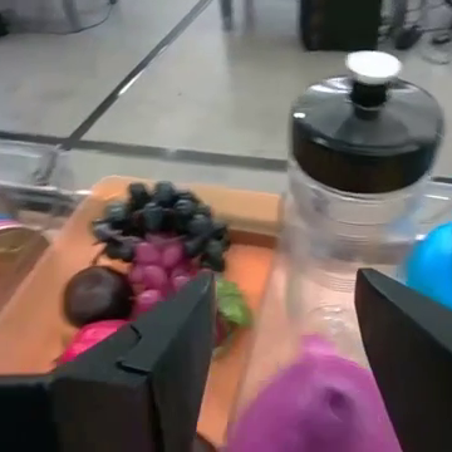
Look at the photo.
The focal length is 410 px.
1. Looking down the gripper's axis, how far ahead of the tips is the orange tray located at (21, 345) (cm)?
about 15.4 cm
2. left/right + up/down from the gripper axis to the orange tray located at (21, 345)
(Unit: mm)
left: 185 mm; down: 136 mm
